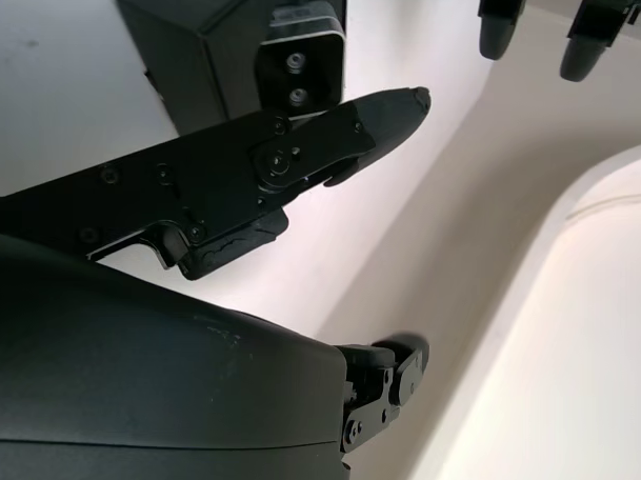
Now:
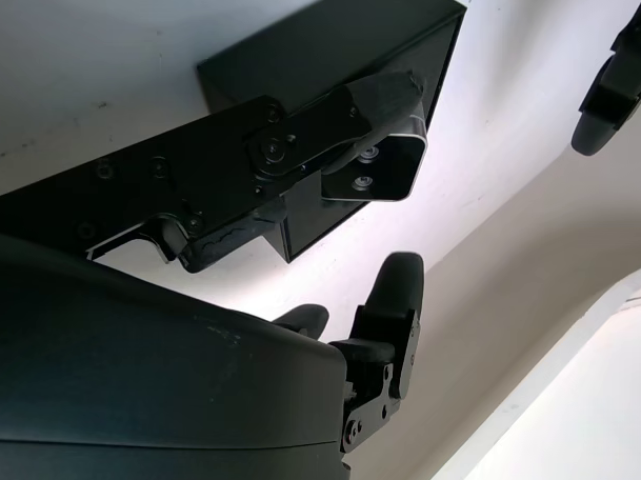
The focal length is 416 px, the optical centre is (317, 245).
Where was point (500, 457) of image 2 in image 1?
[497, 386]
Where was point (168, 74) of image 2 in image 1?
[89, 9]
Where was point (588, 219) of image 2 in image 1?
[521, 150]
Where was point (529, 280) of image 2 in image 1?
[483, 219]
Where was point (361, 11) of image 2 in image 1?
out of view
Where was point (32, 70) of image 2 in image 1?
out of view
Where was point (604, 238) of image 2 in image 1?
[539, 164]
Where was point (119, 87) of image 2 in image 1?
[43, 24]
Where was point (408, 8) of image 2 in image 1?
out of view
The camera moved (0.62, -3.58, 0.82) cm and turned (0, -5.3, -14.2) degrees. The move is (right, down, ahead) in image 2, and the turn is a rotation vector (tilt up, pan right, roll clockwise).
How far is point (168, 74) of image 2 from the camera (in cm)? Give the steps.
In image 1: (89, 9)
Lens distortion: small
Without the rotation = (89, 9) rotated by (0, 5.3, 14.2) degrees = (197, -24)
Disparity in y = -24 − 74 = -98 px
Pixels from centre = -24 − 245 = -269 px
Depth = (focal length × move down − pixels from centre × move ahead) ÷ disparity = (416 × (-3.58) − (-269) × 0.82) ÷ (-98) = (-1489.28 − (-220.58)) ÷ (-98) = -1268.7 ÷ (-98) = 12.9 cm
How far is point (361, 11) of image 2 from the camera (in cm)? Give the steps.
In image 1: out of view, so can't triangulate
Depth by eye ≈ 13.8 cm
